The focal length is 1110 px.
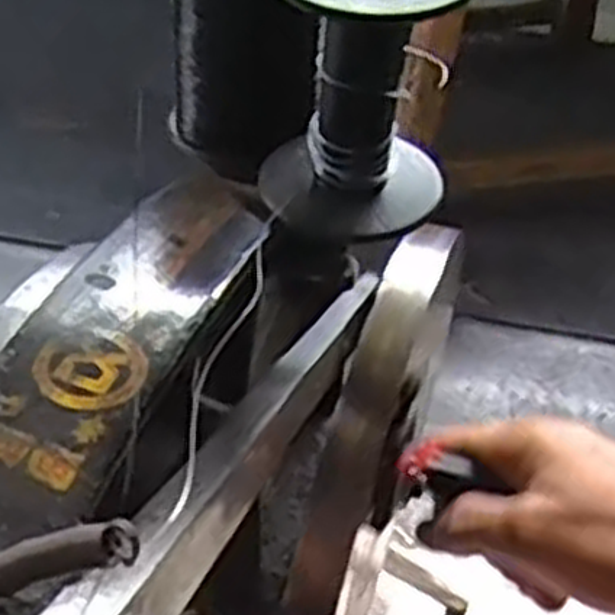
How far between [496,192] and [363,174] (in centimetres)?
92.2

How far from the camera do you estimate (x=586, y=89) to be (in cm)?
138.0

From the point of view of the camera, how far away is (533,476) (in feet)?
1.37

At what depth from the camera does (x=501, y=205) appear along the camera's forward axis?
3.737ft

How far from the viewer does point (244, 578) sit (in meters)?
0.34

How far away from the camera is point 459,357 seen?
1041 mm

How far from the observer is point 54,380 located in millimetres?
184

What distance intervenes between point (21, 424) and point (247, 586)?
0.583ft

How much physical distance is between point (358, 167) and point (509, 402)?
2.633 ft

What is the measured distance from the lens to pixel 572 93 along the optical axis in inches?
54.66

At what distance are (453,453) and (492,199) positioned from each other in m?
0.72

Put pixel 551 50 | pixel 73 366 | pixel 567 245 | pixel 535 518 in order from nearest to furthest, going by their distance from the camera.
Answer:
pixel 73 366 → pixel 535 518 → pixel 567 245 → pixel 551 50

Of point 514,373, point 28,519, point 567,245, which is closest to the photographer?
point 28,519

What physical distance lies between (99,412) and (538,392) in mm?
872

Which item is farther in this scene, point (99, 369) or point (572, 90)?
point (572, 90)

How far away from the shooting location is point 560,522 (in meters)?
0.40

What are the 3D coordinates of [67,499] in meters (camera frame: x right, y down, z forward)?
(-0.036, 0.029, 0.168)

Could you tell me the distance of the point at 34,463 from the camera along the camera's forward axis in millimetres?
172

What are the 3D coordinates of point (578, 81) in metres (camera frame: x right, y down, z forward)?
(0.333, -0.278, 1.379)

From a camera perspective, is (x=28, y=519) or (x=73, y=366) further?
(x=73, y=366)

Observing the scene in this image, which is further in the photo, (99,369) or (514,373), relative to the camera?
(514,373)

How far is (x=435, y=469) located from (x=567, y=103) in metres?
1.03

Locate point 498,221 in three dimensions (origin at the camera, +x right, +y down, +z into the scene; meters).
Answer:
(0.195, -0.088, 1.145)
